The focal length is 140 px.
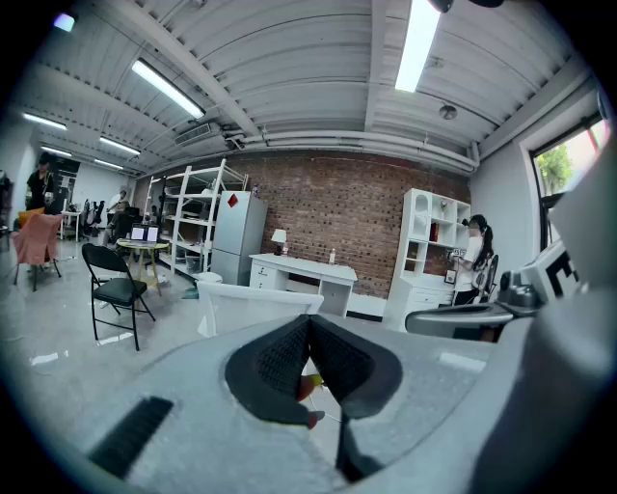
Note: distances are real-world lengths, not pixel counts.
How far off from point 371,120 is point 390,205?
1.230 meters

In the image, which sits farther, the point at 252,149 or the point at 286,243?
the point at 252,149

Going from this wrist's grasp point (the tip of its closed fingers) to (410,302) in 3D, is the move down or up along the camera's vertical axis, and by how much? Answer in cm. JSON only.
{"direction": "down", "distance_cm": 57.0}

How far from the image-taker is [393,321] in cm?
149.1

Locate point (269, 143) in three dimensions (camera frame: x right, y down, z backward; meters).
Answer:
(-0.654, -1.675, -2.123)

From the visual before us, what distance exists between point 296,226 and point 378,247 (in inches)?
50.22

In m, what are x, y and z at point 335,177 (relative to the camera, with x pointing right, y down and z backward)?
(0.427, -1.029, -2.134)

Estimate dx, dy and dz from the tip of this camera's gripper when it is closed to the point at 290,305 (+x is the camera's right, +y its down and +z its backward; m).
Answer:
(-0.073, 0.173, -0.392)

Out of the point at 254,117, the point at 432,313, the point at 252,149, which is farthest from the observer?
the point at 252,149

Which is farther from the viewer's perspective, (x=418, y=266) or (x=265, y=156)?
(x=265, y=156)

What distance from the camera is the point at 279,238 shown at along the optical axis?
1972 millimetres

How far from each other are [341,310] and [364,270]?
2.294 feet

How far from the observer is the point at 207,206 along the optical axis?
2590mm

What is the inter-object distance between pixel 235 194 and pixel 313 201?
45.12 inches

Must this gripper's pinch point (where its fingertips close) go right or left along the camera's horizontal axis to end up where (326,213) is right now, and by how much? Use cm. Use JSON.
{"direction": "right", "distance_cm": 26.1}

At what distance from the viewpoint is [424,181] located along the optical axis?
1.811 metres

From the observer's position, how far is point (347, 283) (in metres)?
1.400

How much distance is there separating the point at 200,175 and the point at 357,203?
8.810 ft

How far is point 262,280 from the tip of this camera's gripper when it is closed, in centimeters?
165.9

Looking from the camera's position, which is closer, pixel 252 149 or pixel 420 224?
pixel 420 224

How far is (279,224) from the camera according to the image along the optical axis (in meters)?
2.342

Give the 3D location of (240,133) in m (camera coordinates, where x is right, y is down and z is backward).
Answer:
(-1.208, -1.950, -2.095)

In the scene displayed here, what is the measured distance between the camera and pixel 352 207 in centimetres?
207.5

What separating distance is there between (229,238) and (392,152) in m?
2.668

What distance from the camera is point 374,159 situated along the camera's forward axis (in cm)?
200.0

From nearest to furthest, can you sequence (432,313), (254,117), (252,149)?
(432,313)
(254,117)
(252,149)

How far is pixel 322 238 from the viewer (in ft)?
7.138
